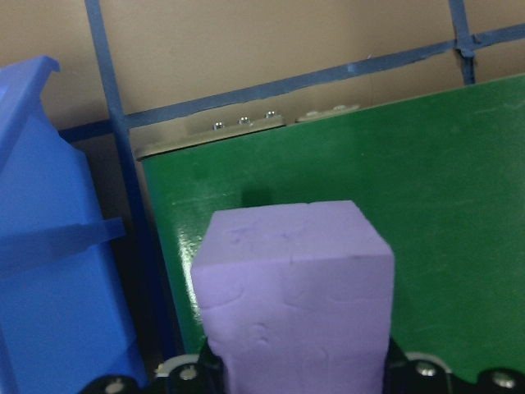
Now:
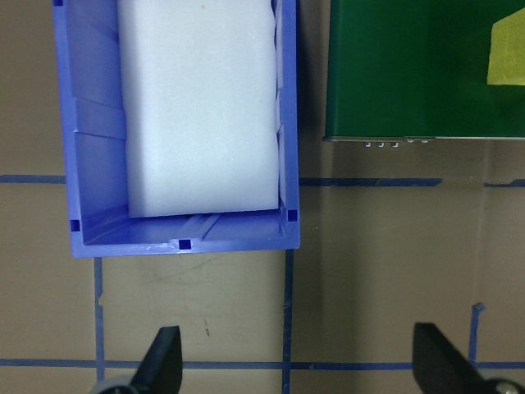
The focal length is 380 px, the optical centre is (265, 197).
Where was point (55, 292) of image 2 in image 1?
out of view
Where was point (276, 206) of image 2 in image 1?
out of view
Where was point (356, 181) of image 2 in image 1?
out of view
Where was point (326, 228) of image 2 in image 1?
out of view
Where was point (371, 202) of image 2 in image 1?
out of view
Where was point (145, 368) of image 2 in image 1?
on the gripper
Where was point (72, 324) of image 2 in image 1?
out of view
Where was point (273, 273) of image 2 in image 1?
out of view
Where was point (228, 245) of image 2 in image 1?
out of view
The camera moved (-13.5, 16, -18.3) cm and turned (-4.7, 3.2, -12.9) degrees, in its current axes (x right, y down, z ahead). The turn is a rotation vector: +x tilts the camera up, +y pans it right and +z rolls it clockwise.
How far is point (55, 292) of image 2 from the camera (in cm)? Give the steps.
Same point in image 1: out of view, so can't triangulate
Depth by eye ≈ 48.3 cm
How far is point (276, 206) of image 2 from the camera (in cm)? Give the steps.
Same point in image 1: out of view, so can't triangulate
Depth by eye ≈ 43.2 cm
